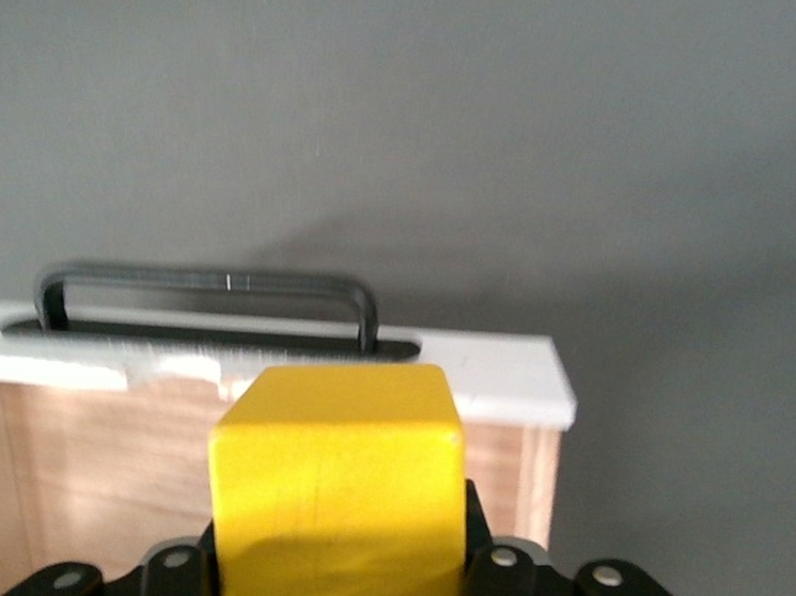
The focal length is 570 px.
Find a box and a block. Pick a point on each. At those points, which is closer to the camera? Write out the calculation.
Box: at (60, 446), depth ≈ 34.0 cm
Block: at (338, 500), depth ≈ 11.4 cm
Depths: 11.4 < 34.0
Closer: block
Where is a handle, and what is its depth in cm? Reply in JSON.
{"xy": [341, 289], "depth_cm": 25.5}
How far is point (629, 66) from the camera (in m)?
0.328
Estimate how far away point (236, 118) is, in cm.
37.0
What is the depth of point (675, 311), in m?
0.368
